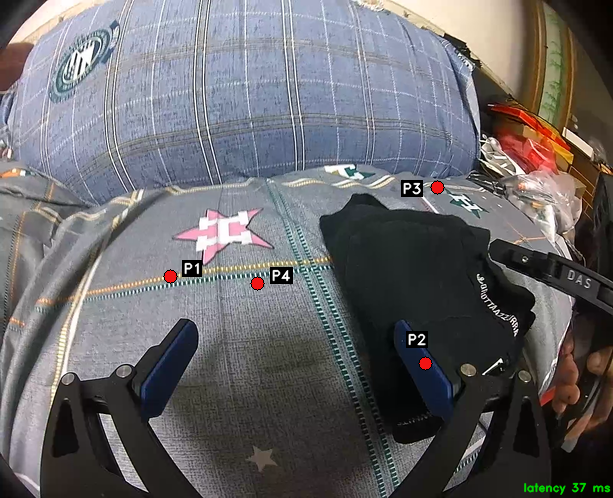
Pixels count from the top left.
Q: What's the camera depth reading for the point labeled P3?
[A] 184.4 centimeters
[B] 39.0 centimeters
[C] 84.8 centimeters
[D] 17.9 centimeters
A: B
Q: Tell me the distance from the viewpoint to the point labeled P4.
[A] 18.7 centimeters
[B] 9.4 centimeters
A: A
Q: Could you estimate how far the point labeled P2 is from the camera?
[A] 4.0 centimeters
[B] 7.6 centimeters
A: B
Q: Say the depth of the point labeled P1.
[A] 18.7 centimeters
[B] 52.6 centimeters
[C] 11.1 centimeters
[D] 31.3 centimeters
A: A
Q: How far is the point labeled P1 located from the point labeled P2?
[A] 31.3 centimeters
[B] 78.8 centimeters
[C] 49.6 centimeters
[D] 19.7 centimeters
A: D
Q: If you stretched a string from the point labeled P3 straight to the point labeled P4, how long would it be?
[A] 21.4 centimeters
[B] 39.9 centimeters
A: B
